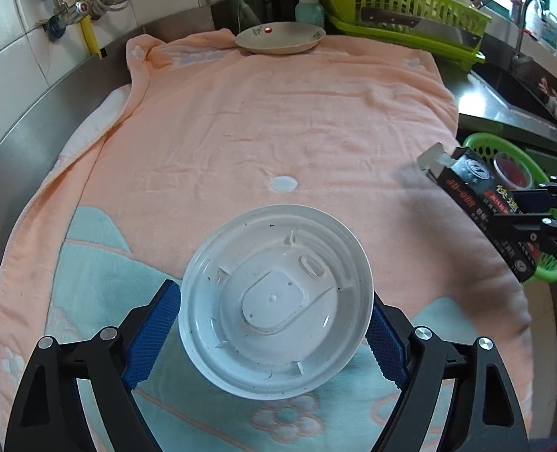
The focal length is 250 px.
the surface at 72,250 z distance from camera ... 7 in
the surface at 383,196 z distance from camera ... 7 in
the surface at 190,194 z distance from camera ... 8 in
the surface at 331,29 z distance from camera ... 16 in
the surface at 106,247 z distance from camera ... 7 in
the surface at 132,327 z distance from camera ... 3 in
